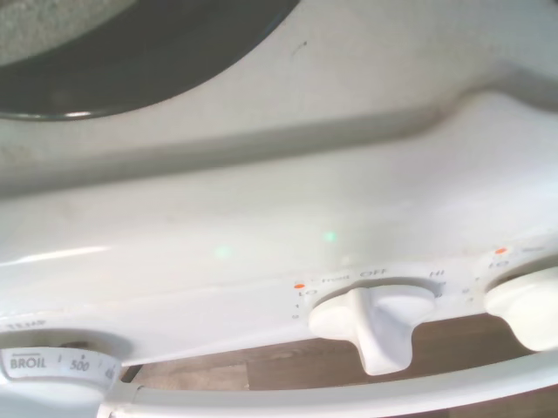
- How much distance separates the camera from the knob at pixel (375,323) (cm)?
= 18.4
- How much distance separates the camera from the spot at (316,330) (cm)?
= 21.1
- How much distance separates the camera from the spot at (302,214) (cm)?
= 15.2
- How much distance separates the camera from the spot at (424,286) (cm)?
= 19.8
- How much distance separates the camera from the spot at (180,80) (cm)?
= 15.9
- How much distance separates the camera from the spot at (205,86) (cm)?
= 16.2
